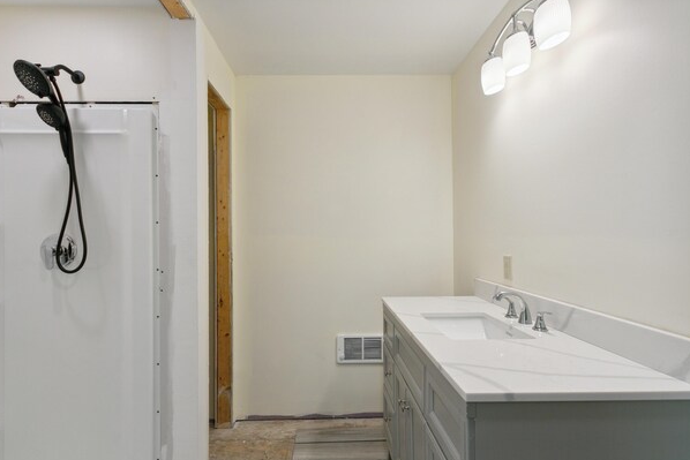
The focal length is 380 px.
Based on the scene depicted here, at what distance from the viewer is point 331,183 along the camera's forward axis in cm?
260

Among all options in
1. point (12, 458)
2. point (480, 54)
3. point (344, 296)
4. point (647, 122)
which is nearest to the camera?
point (647, 122)

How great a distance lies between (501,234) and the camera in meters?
1.94

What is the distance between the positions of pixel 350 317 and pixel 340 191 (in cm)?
86

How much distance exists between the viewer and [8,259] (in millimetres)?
1583

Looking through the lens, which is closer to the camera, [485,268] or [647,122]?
[647,122]

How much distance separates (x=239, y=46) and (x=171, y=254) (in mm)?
1286

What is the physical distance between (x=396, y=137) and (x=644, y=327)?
188 cm

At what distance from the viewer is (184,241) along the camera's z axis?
1786mm

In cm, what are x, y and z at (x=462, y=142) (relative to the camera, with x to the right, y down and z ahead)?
(76, -57, 249)

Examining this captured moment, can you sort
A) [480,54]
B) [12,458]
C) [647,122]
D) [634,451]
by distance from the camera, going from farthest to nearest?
1. [480,54]
2. [12,458]
3. [647,122]
4. [634,451]

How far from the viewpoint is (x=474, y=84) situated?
2.29 m

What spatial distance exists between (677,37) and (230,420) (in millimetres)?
2759

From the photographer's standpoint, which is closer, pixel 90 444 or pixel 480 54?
pixel 90 444

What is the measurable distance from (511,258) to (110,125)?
1908mm

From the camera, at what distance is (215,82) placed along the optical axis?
2159 millimetres

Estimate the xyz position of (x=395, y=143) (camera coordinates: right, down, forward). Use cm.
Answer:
(34, -60, 264)

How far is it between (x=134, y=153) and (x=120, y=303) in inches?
25.8

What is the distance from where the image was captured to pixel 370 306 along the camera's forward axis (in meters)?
2.61

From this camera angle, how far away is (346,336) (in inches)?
102

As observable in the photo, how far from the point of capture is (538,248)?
1615 mm

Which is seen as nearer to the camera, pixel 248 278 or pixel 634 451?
pixel 634 451

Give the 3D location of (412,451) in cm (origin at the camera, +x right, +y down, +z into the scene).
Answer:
(25, 84, 143)
